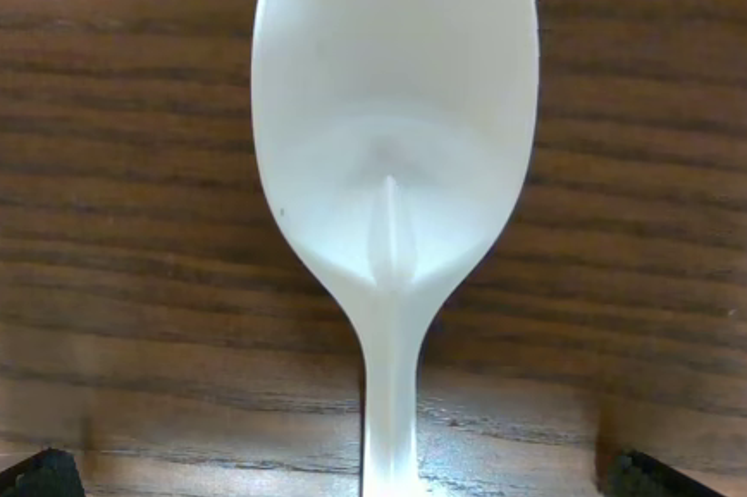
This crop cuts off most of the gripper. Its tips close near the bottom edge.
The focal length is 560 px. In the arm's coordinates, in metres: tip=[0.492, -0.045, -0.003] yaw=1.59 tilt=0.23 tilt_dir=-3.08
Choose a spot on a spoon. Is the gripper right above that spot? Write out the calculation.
Spoon: pixel (395, 54)
Going straight down, the gripper lands at: (331, 463)
Error right in the picture ≈ 0.008 m
Error up in the picture ≈ 0.068 m
Picture right, in the arm's axes = (cos(yaw), sin(yaw)) = (cos(1.59), sin(1.59)) = (-0.019, 1.000)
Picture up, in the arm's axes = (-sin(yaw), cos(yaw)) = (-1.000, -0.019)
Move = error right · picture right + error up · picture up = 0.008 · (-0.019, 1.000) + 0.068 · (-1.000, -0.019) = (-0.068, 0.007) m
Goal = tip + move = (0.492, -0.045) + (-0.068, 0.007) = (0.424, -0.038) m
Length of the move = √((-0.068)² + 0.007²) = 0.068 m
Lined up (within 0.02 m)? 0.068 ≥ 0.02, so no
